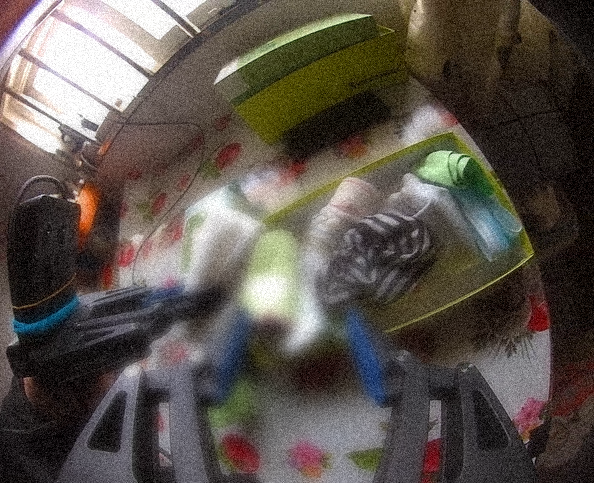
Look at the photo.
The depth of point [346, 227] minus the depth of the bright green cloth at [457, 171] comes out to 0.057 meters.
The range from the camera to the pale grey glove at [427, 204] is 0.149 meters.
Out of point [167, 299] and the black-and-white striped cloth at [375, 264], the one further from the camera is the black-and-white striped cloth at [375, 264].
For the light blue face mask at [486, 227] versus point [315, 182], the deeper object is point [315, 182].
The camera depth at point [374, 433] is 0.162 meters.
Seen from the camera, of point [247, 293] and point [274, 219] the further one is point [274, 219].
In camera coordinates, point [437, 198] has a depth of 0.148 meters.
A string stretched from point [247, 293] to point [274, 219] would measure 0.091 meters.
